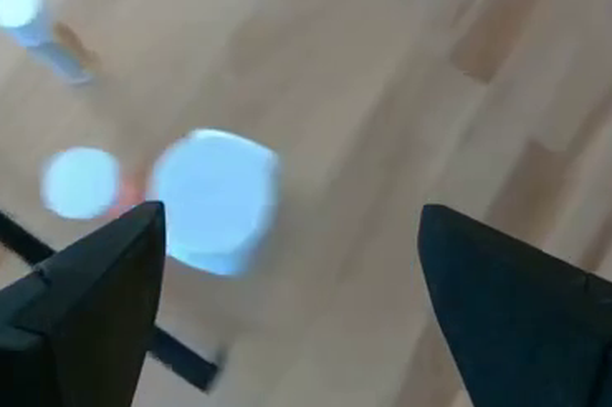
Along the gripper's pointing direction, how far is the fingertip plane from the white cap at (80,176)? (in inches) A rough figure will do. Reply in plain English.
That'd be 3in.
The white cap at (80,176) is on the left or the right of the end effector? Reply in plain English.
Looks like left.
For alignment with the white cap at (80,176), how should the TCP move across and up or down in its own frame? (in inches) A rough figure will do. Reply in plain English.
Move 3in left and 1in down.
